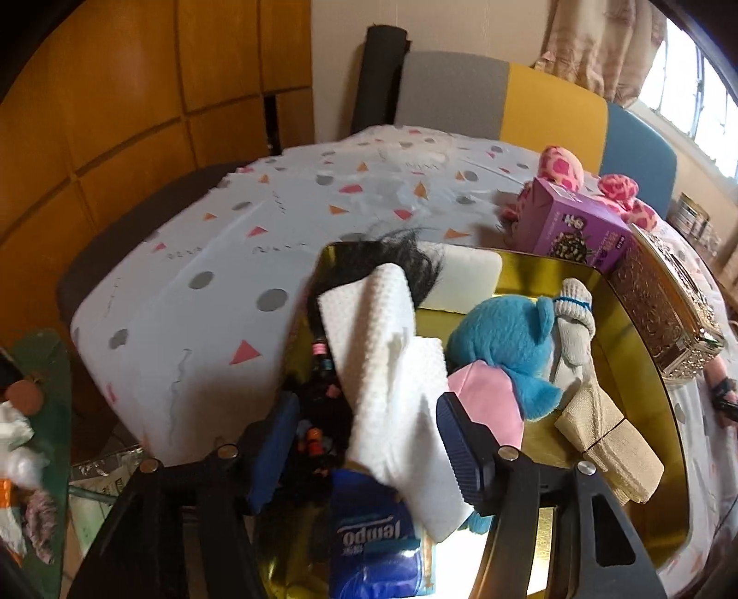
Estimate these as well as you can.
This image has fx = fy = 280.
1. Identify whichever of point [157, 424] and point [458, 546] lies farther from the camera.
Point [157, 424].
2. Identify whichever of point [471, 177] and point [342, 546] lies farther from the camera.
Point [471, 177].
3. Identify whichever of point [220, 323] and point [551, 320] lies farther from the camera.
Point [220, 323].
4. Report the point-to-point distance between point [471, 177] and point [317, 121]. Give it in mm.
1139 mm.
5. Would point [317, 121] be more than 700 mm from the camera in this shot?
Yes.
